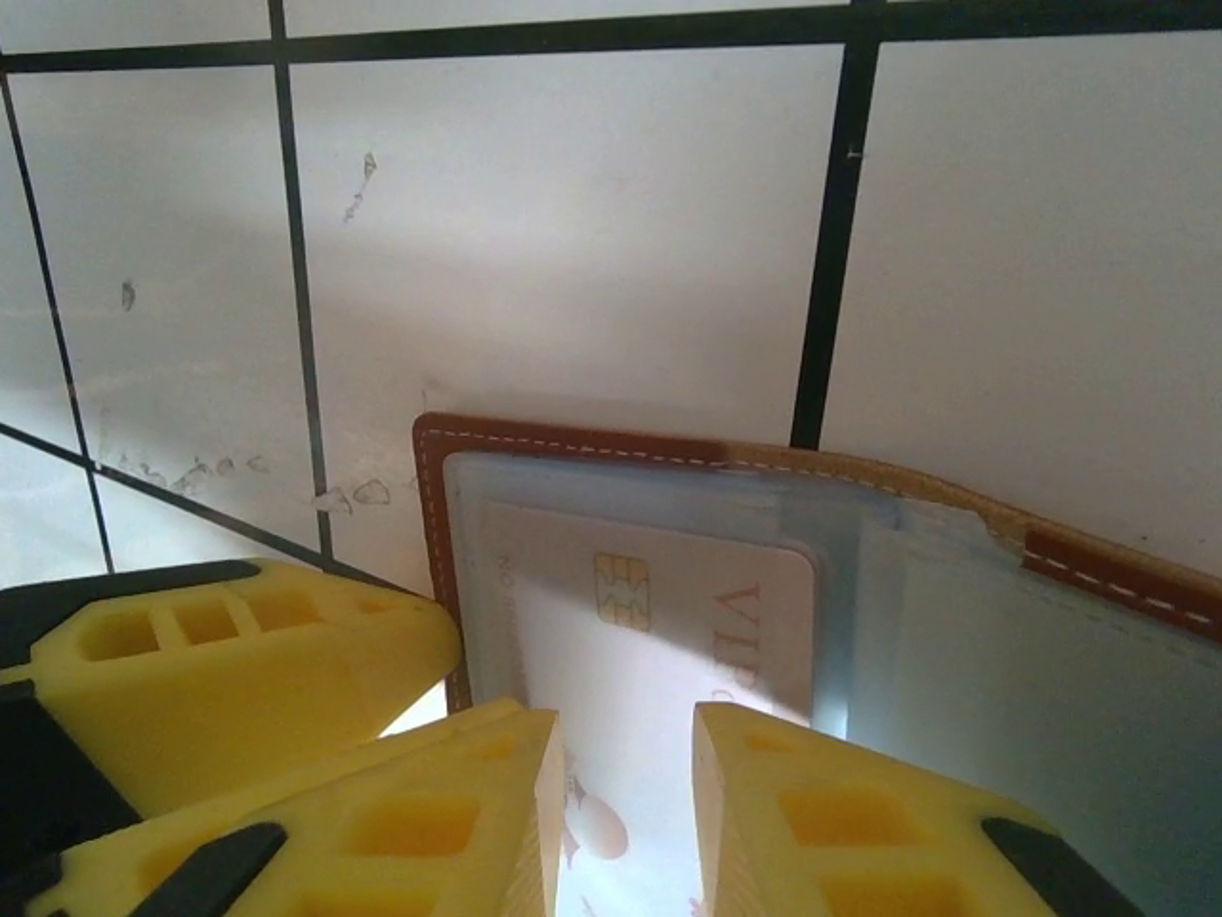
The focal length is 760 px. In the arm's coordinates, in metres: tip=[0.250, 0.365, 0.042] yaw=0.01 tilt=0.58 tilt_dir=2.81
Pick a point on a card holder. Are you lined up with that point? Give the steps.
Card holder: at (1016, 654)
Going straight down, the gripper lands at: (698, 671)
Offset right in the image ≈ 0.039 m
Offset up in the image ≈ 0.009 m
Image right, in the arm's axes = (cos(yaw), sin(yaw)) = (cos(0.01), sin(0.01)) = (1.000, 0.010)
Image up, in the arm's axes = (-sin(yaw), cos(yaw)) = (-0.010, 1.000)
Move = offset right × image right + offset up × image up = 0.039 × (1.000, 0.010) + 0.009 × (-0.010, 1.000) = (0.039, 0.009) m
New position = tip + move = (0.250, 0.365) + (0.039, 0.009) = (0.289, 0.374) m
Distance to move = √(0.039² + 0.009²) = 0.040 m
Lined up (within 0.02 m)? 0.040 ≥ 0.02, so no
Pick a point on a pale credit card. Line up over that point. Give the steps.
Pale credit card: at (613, 625)
Going straight down, the gripper lands at: (698, 671)
Offset right in the image ≈ -0.014 m
Offset up in the image ≈ 0.004 m
Image right, in the arm's axes = (cos(yaw), sin(yaw)) = (cos(0.01), sin(0.01)) = (1.000, 0.010)
Image up, in the arm's axes = (-sin(yaw), cos(yaw)) = (-0.010, 1.000)
Move = offset right × image right + offset up × image up = -0.014 × (1.000, 0.010) + 0.004 × (-0.010, 1.000) = (-0.014, 0.004) m
New position = tip + move = (0.250, 0.365) + (-0.014, 0.004) = (0.236, 0.369) m
Distance to move = √((-0.014)² + 0.004²) = 0.015 m
Lined up already (within 0.02 m)? 0.015 < 0.02, so yes
